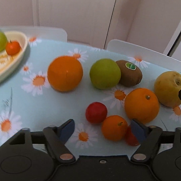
[request] Tell me the distance from the viewpoint to the yellow pear at (170, 88).
[reply] 18.8 centimeters
[request] Which one is more in the foreground, the kiwi at (129, 73) or the red fruit at (96, 112)?
[reply] The red fruit
[request] How far is the small tangerine at (114, 128) from me, looking through this camera?
[reply] 15.6 centimeters
[request] Could you estimate how far the green apple at (105, 73) is from the camera?
[reply] 19.5 centimeters
[request] Looking at this photo, what's the depth of the cream bowl at (13, 67)?
[reply] 21.3 centimeters
[request] What's the camera depth reading for the small orange fruit at (13, 48)?
[reply] 24.1 centimeters
